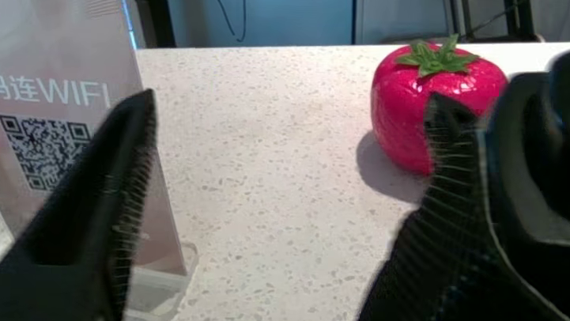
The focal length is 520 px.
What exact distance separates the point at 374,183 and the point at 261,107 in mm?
109

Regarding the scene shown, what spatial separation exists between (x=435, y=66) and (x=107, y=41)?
0.605ft

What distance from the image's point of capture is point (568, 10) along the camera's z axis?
157.7 cm

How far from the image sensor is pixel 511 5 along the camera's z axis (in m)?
1.245

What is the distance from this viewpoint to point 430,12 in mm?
1609

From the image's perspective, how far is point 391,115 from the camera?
0.291 m

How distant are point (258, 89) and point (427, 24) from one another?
1381 mm

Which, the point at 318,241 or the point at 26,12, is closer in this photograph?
the point at 26,12

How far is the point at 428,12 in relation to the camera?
1.611 meters

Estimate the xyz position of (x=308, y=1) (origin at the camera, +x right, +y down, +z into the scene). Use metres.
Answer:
(0.071, -0.504, 1.604)

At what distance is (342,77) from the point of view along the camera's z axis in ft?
1.327

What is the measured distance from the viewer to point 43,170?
0.227 meters

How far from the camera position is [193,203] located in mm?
305

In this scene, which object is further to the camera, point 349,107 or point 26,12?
point 349,107

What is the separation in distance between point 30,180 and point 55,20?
9.4cm

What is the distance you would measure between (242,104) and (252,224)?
12.0cm

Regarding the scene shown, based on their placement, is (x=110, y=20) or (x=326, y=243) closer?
(x=110, y=20)

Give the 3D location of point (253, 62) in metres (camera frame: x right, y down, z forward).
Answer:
(-0.028, -0.083, 0.429)

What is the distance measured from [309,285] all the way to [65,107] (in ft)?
0.470

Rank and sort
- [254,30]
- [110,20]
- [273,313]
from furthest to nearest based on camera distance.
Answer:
[254,30]
[273,313]
[110,20]

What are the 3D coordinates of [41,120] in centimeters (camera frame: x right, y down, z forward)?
(-10.2, -1.7, 20.7)

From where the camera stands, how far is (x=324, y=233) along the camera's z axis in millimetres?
284

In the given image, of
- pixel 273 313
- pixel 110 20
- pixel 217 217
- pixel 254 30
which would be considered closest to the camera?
pixel 110 20
